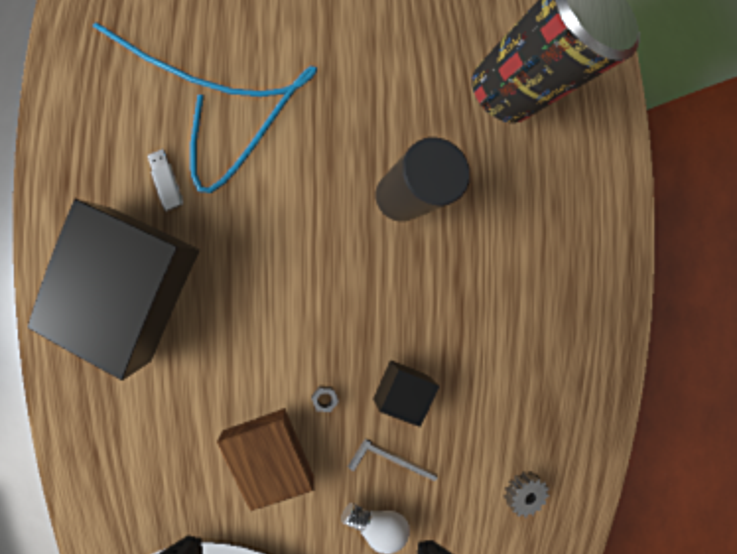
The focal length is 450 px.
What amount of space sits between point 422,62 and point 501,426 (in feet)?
0.907

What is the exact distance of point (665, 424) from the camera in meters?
0.552

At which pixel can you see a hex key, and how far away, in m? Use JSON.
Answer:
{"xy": [389, 456], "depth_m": 0.307}

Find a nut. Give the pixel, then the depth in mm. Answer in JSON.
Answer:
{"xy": [324, 407], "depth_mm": 298}

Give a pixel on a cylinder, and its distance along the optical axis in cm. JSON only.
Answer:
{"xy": [424, 180], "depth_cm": 21.9}

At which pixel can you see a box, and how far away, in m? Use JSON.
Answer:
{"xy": [111, 288], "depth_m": 0.230}

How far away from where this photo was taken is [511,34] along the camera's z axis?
0.240 m

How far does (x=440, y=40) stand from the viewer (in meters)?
0.310

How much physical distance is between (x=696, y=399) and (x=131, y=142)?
2.299 ft

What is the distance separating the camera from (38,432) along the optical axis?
27.4cm

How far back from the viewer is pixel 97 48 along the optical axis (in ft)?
0.902

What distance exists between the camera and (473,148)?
0.315m

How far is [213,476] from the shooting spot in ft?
0.968

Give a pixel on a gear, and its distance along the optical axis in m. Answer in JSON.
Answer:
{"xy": [533, 495], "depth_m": 0.320}

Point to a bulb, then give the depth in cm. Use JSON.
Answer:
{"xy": [379, 527], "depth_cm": 28.6}

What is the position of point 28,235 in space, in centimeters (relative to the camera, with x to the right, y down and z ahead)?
(-25.0, -4.1, 27.1)

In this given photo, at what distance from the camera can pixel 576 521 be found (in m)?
0.340

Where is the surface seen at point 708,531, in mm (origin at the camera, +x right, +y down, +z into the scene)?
(468, 301, 415)
